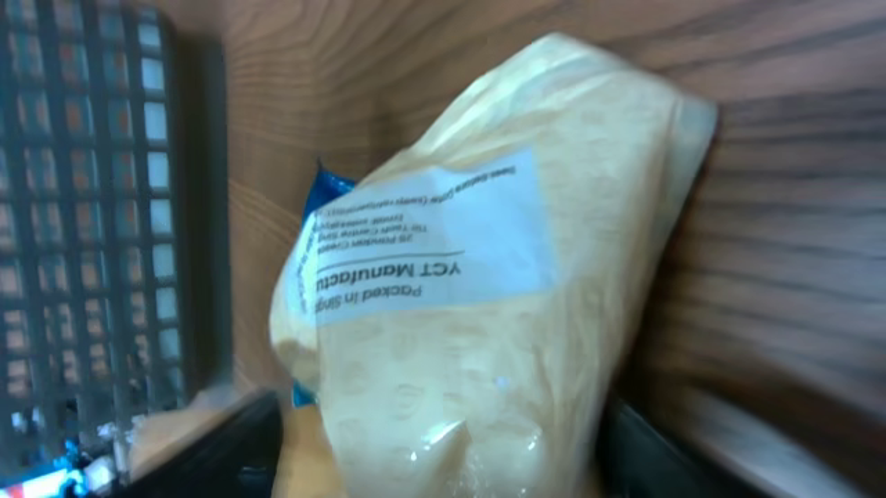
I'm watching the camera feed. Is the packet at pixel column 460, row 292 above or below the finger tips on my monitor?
The packet at pixel column 460, row 292 appears above the finger tips in the frame.
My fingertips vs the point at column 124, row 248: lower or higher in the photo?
The fingertips are lower in the photo.
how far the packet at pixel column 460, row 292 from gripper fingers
My estimate: 2.9 cm.
